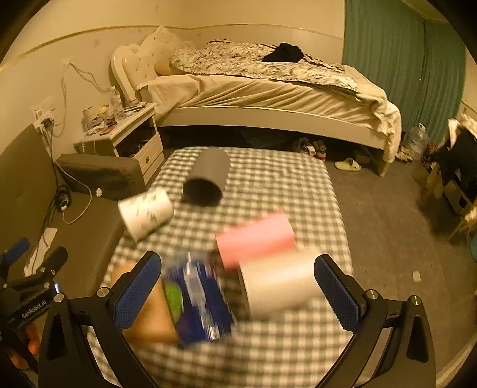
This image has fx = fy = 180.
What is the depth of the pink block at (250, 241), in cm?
22.5
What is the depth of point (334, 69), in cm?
123.7
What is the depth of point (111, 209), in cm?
58.8
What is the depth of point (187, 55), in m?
1.08
